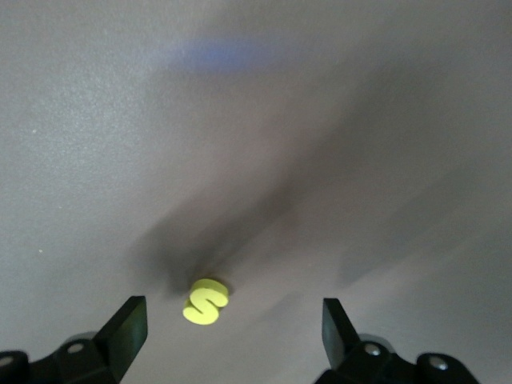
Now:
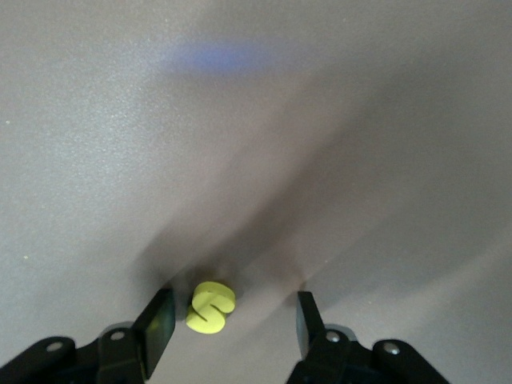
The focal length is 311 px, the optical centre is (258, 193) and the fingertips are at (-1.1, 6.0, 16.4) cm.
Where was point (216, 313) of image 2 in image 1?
[211, 306]
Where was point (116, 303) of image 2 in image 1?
[118, 294]
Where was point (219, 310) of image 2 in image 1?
[214, 304]
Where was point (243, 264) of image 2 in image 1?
[240, 260]
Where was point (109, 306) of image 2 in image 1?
[112, 296]
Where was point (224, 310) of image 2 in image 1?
[218, 304]
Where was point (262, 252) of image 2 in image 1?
[257, 251]
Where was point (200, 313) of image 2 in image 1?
[196, 306]
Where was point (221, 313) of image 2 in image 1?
[215, 306]
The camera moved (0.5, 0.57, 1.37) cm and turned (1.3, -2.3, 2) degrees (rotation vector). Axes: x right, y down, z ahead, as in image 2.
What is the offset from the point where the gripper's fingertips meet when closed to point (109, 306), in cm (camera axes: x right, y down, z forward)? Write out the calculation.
In image 1: (112, 296)
Lens distortion: small
Corrected for the turn = (112, 296) rotated by (-1.3, 2.3, -2) degrees = (130, 307)
Disparity in x = 130 - 109 = 21 px
Pixels from centre = 130 - 258 = -128 px
Depth = (focal length × move right - pixels from centre × move ahead) / disparity = (311 × 0.5 - (-128) × 1.37) / 21 = (155.5 - (-175.36)) / 21 = 330.86 / 21 = 15.8 cm
Right of the camera = (x - centre x) × depth / focal length = (109 - 258) × 15.8 / 311 = -7.6 cm
Down from the camera = (y - centre y) × depth / focal length = (306 - 193) × 15.8 / 311 = 5.7 cm
Offset = (right, down, depth) - fingertips = (-7.6, 5.7, 15.8) - (-1.1, 6.0, 16.4) = (-6.5, -0.3, -0.6) cm
Between the fingers? no
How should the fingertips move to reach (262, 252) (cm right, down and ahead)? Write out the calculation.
In image 1: (257, 251)
Lens distortion: small
Corrected for the turn = (257, 251) rotated by (-1.3, 2.3, -2) degrees = (272, 258)
Disparity in x = 272 - 262 = 10 px
Pixels from centre = 272 - 258 = 14 px
Depth = (focal length × move right - pixels from centre × move ahead) / disparity = (311 × 0.5 - 14 × 1.37) / 10 = (155.5 - 19.18) / 10 = 136.32 / 10 = 13.6 cm
Right of the camera = (x - centre x) × depth / focal length = (262 - 258) × 13.6 / 311 = 0.2 cm
Down from the camera = (y - centre y) × depth / focal length = (252 - 193) × 13.6 / 311 = 2.6 cm
Offset = (right, down, depth) - fingertips = (0.2, 2.6, 13.6) - (-1.1, 6.0, 16.4) = (1.3, -3.4, -2.8) cm
Between the fingers? no
